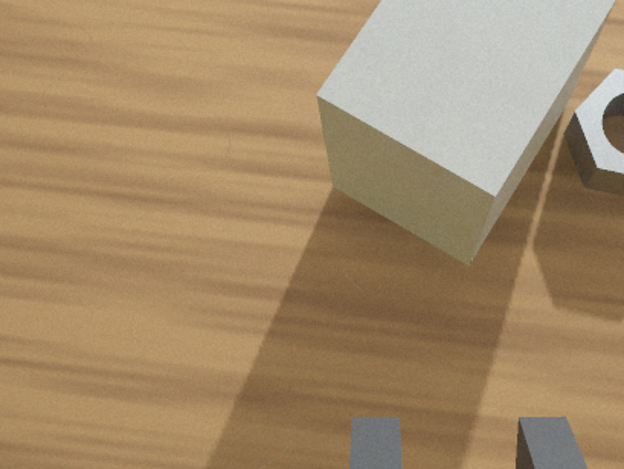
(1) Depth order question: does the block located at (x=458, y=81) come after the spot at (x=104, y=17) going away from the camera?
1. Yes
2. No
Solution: 2.
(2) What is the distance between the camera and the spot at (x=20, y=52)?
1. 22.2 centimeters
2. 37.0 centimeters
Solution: 1.
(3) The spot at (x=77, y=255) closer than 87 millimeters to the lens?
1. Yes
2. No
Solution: 2.
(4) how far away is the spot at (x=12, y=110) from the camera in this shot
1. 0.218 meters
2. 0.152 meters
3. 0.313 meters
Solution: 1.
